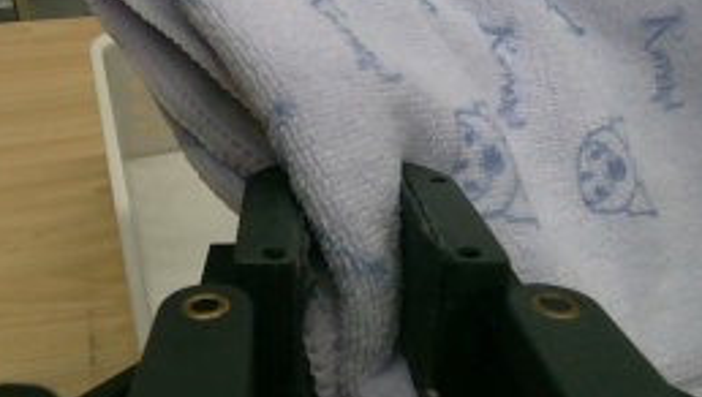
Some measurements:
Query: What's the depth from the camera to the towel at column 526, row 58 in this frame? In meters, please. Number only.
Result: 0.13
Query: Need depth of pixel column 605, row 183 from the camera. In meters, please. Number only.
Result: 0.13
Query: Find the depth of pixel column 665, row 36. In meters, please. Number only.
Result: 0.15
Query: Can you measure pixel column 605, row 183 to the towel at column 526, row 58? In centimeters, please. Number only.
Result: 3
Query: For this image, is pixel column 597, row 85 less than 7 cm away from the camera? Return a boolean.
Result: false
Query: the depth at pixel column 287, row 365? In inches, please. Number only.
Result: 3
